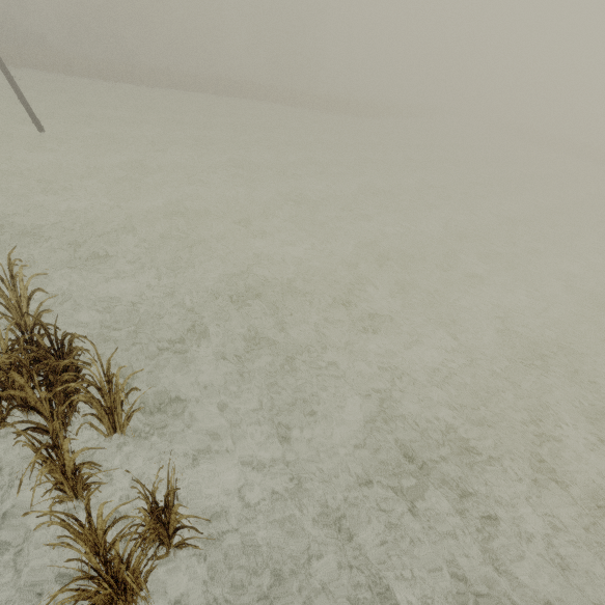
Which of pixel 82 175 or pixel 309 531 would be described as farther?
pixel 82 175

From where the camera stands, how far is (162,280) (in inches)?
339

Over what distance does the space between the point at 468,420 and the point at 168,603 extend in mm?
5694

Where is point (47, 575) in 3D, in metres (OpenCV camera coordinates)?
(-2.87, 3.06, 3.75)

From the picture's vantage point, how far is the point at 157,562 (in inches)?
159

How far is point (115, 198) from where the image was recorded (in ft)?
40.0

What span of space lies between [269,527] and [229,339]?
3719 mm

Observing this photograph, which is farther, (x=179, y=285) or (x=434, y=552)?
(x=179, y=285)

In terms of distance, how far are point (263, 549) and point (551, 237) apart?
1987 centimetres

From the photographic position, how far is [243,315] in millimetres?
8048

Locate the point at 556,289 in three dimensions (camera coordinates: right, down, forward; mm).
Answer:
(9419, -512, 12485)

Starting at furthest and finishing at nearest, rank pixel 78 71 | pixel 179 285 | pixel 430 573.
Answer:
pixel 78 71 → pixel 179 285 → pixel 430 573

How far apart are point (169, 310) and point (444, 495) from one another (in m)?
6.50

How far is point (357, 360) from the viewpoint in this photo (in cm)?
751

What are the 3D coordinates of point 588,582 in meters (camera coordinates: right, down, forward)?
(3.95, 3.87, 4.76)

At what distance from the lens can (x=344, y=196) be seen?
1715 centimetres

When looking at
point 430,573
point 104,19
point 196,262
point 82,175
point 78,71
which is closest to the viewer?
point 430,573

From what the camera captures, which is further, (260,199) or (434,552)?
(260,199)

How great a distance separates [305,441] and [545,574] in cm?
370

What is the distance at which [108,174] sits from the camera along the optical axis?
1396 centimetres

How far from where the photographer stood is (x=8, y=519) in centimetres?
408

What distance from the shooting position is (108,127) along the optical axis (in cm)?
2046
